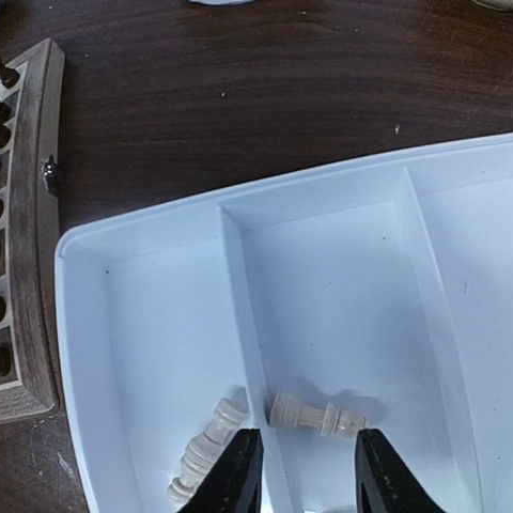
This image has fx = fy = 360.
Q1. Which is nearer the gripper, the square wooden chessboard at <25, 232> or the white tray at <442, 291>?
A1. white tray

